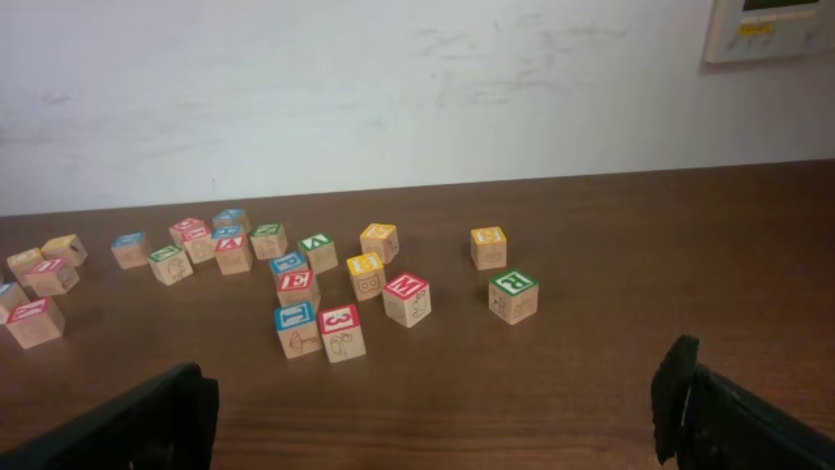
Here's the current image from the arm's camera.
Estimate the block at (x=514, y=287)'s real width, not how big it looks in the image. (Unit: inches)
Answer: A gripper closing on the block at (x=514, y=287) needs an opening of about 1.8 inches.
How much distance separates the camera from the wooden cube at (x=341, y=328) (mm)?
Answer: The z-distance from the camera to the wooden cube at (x=341, y=328) is 328 millimetres.
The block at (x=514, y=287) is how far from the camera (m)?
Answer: The block at (x=514, y=287) has a depth from the camera of 0.346 metres.
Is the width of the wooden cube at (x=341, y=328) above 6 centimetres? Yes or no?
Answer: no
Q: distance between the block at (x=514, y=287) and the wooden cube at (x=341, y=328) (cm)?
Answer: The block at (x=514, y=287) and the wooden cube at (x=341, y=328) are 14.3 centimetres apart.
